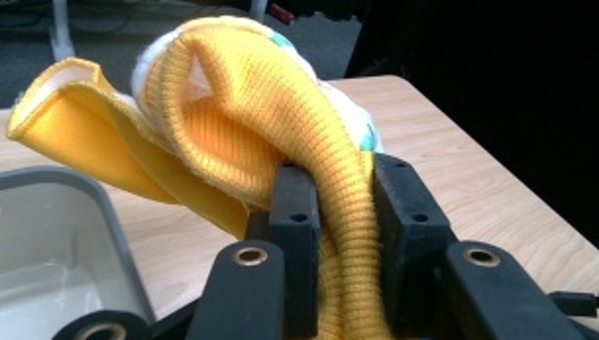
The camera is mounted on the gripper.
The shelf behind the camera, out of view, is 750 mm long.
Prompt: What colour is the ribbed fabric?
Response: Yellow-orange

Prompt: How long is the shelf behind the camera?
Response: 750 mm

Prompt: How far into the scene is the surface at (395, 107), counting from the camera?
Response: 61.4 centimeters

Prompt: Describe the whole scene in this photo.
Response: A black two-fingered gripper holds a bunched piece of yellow ribbed fabric with some white and green showing behind it. Below is a light wood-look table, with part of a pale grey container at the left. The background is mostly dark.

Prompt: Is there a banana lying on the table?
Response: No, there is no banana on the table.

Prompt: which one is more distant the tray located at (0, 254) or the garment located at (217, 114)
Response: The tray

